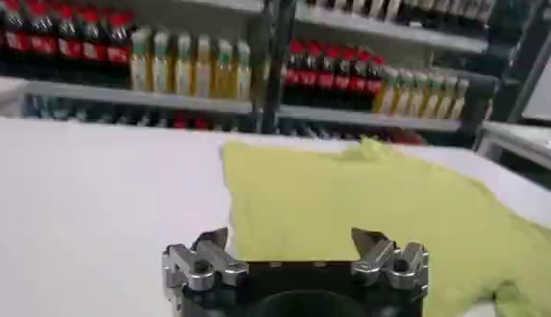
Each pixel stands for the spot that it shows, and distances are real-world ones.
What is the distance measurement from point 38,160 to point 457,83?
5.026 ft

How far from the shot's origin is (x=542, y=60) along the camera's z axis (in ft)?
7.027

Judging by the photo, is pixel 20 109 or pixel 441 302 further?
pixel 20 109

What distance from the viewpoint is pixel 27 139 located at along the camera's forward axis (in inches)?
18.95

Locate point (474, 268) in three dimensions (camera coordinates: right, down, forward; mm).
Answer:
(249, 138, 379)

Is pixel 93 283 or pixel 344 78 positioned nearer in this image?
pixel 93 283

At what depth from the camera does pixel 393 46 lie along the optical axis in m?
1.541

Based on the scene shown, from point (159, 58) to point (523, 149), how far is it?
4.479ft

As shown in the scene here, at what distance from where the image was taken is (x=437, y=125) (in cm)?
138.4

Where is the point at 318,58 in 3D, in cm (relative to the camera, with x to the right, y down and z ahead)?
(16.4, -38.8, 116.7)

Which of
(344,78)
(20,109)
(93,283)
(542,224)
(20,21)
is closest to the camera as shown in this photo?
(93,283)

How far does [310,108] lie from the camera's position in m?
1.200

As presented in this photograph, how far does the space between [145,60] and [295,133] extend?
2.205ft

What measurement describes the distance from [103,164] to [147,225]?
166 mm

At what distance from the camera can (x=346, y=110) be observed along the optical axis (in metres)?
1.261

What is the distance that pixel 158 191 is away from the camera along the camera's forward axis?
1.384 ft

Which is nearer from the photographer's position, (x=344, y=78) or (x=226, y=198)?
(x=226, y=198)

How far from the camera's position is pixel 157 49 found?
1021 mm

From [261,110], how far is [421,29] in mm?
737

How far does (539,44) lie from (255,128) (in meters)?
2.299

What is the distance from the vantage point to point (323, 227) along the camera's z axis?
41.2 centimetres

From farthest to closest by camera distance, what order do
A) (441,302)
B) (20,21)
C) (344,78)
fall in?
(344,78)
(20,21)
(441,302)

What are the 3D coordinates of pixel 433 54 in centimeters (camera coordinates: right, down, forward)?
(85.3, -56.2, 163.0)
